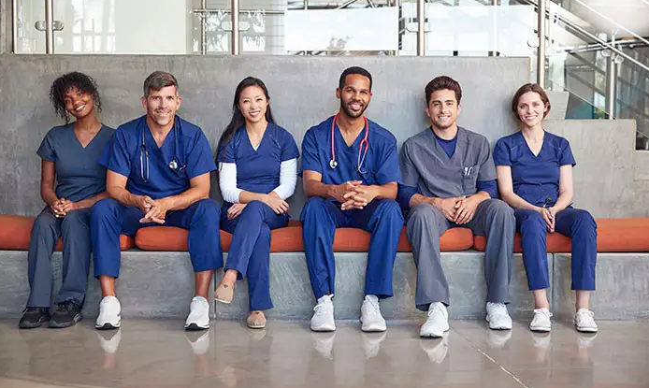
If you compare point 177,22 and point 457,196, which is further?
point 177,22

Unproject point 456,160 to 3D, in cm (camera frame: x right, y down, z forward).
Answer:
(64, -16, 390)

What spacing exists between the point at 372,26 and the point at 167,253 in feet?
6.07

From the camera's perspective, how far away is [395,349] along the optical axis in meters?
3.06

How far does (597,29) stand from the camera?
542cm

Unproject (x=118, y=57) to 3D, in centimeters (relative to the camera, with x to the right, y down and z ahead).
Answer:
(-113, -75, 443)

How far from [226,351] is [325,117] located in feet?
5.85

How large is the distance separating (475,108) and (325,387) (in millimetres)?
2285

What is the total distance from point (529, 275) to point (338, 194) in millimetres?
917

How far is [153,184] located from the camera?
3815 millimetres

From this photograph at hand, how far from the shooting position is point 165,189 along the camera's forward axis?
3821 mm

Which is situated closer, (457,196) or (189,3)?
(457,196)

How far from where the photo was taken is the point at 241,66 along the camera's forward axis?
4415 mm

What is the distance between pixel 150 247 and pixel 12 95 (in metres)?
1.42

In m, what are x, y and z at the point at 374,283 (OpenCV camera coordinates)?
(0.22, 0.39, 3.50)

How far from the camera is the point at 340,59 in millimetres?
4441

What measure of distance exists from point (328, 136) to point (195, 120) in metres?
0.88

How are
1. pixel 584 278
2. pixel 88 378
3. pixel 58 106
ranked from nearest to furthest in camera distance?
pixel 88 378 < pixel 584 278 < pixel 58 106

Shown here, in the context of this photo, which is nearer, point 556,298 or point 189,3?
point 556,298

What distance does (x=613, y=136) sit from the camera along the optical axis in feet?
14.6

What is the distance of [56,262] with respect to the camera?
12.0 ft

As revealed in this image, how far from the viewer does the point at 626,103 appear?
5338 mm

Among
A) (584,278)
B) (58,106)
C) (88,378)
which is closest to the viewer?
(88,378)
